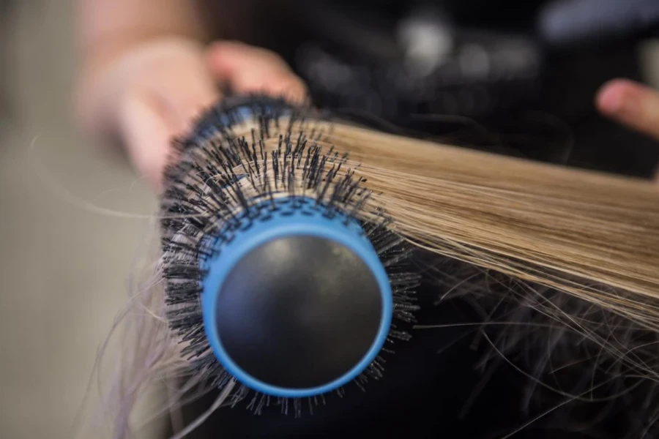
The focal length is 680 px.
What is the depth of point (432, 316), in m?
0.242
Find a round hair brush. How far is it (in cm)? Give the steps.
Position in the image: (278, 256)
Edges: (221, 104), (329, 390)
Apparent size = sqrt((329 - 221)^2 + (390 - 104)^2) = 306 px
Real size ≈ 7.9 cm
Depth = focal length * real size / apparent size = 680 * 7.9 / 306 = 17.6 cm
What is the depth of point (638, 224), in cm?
22.8
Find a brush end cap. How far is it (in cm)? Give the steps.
Position in the image: (299, 312)
Edges: (217, 331), (381, 294)
Apparent size = sqrt((381 - 217)^2 + (331 - 294)^2) = 168 px
Real size ≈ 4.2 cm
Depth = focal length * real size / apparent size = 680 * 4.2 / 168 = 17.0 cm
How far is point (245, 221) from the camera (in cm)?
17.2
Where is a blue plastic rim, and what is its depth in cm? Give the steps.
Position in the image: (288, 229)
Edges: (213, 352), (359, 227)
Apparent size = sqrt((359 - 213)^2 + (352 - 227)^2) = 192 px
Real size ≈ 4.8 cm
Depth = focal length * real size / apparent size = 680 * 4.8 / 192 = 17.0 cm
